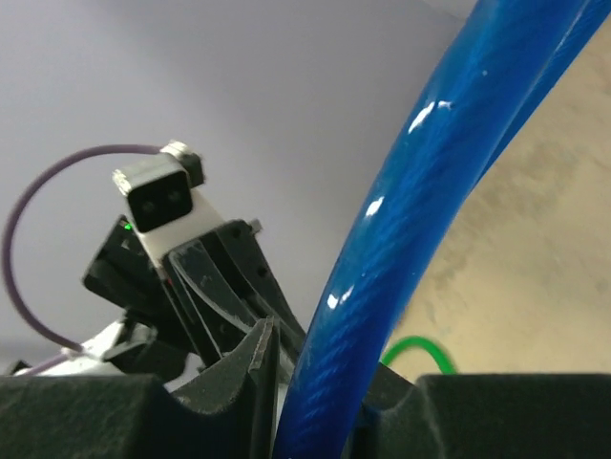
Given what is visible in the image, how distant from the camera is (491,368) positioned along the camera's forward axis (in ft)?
1.311

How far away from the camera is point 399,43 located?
0.751 metres

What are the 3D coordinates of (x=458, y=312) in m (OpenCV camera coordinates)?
(0.176, 0.095, 0.473)

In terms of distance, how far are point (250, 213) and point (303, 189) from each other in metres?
0.108

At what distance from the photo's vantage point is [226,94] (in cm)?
72.5

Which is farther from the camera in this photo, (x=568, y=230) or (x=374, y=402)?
(x=568, y=230)

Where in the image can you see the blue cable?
(390, 277)

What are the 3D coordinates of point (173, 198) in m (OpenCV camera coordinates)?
(-0.089, -0.021, 0.279)

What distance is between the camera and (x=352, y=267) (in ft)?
0.206

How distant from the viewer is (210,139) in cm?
73.8

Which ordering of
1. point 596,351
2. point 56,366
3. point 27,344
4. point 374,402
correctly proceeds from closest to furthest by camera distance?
1. point 374,402
2. point 596,351
3. point 56,366
4. point 27,344

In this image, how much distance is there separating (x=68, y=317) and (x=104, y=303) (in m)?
0.076

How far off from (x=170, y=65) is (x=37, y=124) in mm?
244

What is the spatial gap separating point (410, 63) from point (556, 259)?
20.01 inches

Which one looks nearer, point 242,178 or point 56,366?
point 56,366

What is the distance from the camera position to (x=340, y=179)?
0.788 metres

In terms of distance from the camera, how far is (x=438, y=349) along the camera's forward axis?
0.477 metres

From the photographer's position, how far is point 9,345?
2.552 ft
